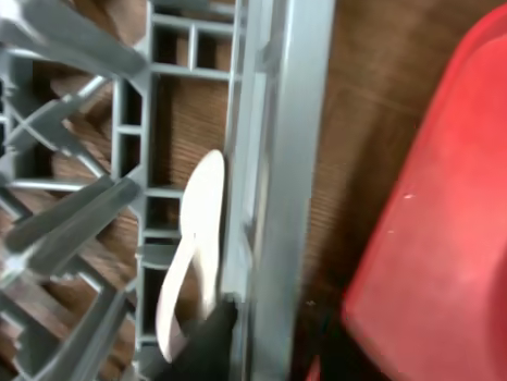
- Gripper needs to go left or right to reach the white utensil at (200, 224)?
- I'm going with left.
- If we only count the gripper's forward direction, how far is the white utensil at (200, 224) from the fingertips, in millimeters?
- The white utensil at (200, 224) is 35 millimeters ahead.
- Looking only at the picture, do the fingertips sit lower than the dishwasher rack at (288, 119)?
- Yes.
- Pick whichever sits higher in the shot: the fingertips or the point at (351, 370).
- The fingertips are higher in the shot.
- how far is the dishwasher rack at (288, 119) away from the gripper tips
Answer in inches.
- The gap is 2.3 inches.
